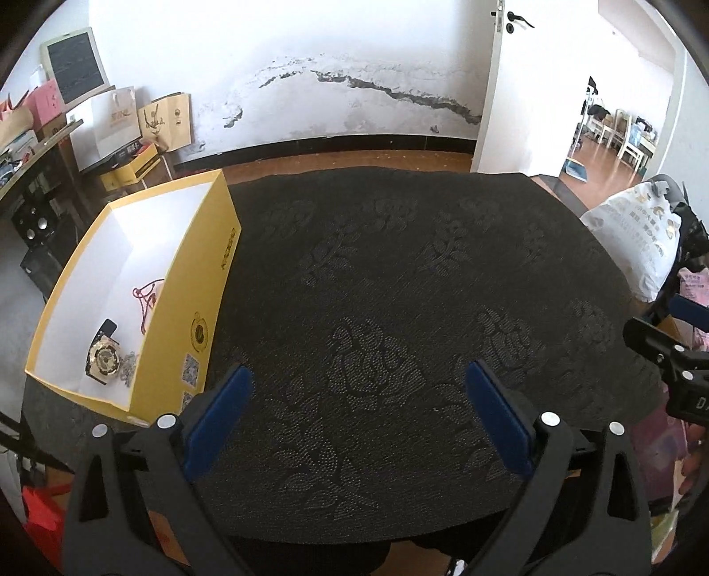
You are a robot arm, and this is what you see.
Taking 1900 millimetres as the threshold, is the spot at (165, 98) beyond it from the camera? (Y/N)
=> N.
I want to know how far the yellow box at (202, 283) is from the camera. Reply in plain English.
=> Close to 256 millimetres.
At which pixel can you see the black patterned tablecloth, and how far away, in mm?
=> (399, 288), 319 millimetres
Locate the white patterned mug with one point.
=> There isn't a white patterned mug in this view.
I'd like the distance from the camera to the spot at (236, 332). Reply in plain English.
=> Around 283 millimetres.
